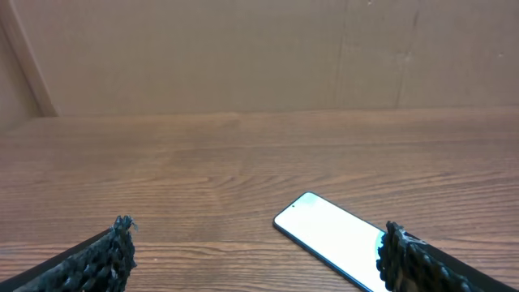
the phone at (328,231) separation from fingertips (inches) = 8.9
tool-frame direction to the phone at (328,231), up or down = down
